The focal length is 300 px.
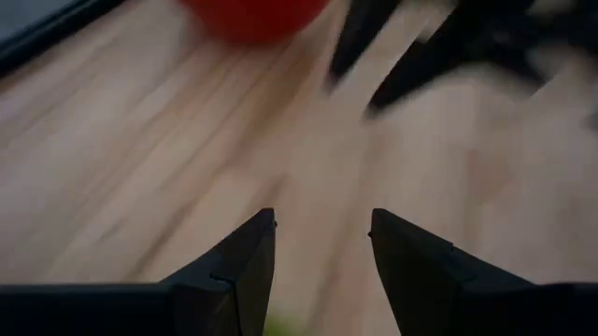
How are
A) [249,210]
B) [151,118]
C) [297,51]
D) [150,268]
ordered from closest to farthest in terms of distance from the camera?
[150,268] → [249,210] → [151,118] → [297,51]

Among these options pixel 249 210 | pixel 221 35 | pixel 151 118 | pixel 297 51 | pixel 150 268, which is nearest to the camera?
pixel 150 268

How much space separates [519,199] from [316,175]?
0.258 meters

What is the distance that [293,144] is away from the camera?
0.346 m

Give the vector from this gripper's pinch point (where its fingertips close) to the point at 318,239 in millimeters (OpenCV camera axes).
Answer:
(6, 47, 184)

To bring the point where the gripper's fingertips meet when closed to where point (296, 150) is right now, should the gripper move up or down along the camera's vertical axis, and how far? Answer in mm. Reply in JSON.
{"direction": "up", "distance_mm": 42}

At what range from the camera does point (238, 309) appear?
62mm

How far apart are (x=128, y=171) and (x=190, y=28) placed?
23.1cm

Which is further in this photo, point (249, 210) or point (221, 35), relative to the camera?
point (221, 35)

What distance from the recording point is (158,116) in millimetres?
330

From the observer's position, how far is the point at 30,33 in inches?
13.50

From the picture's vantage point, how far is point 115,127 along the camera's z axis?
0.313 metres

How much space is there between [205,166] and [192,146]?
0.028 meters

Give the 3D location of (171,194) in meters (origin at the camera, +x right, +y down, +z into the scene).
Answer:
(-0.124, 0.023, 0.289)

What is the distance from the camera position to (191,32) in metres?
0.409

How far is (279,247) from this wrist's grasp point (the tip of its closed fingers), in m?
0.183

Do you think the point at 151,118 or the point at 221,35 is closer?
the point at 151,118

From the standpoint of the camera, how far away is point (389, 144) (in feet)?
1.227

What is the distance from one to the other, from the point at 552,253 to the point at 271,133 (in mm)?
346

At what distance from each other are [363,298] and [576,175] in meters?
0.367

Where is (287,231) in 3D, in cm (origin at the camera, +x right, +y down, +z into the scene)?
(-1.3, 5.9, 29.1)

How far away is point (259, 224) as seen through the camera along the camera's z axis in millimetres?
89

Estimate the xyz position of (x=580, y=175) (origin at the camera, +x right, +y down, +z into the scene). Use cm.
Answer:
(38.5, 0.6, 41.2)

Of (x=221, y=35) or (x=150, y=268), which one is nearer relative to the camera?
(x=150, y=268)

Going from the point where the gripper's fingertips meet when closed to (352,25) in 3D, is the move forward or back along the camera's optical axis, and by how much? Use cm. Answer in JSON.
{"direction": "forward", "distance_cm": 6.7}

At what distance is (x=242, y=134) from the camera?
33.9 cm

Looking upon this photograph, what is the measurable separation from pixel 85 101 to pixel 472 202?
17.65 inches
